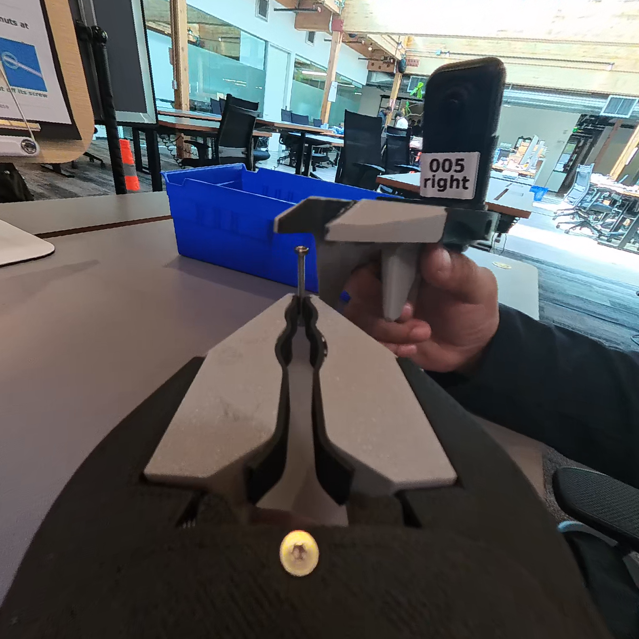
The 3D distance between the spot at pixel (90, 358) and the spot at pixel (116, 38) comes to 32.6 in.
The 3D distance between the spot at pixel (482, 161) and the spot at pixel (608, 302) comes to 142.2 in.
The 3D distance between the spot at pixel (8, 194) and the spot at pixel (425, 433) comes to 97.5 in.
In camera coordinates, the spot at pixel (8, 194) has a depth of 67.1 in.
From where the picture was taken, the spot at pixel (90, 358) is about 9.5 in away.
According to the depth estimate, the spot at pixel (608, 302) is 115.8 in from the camera.
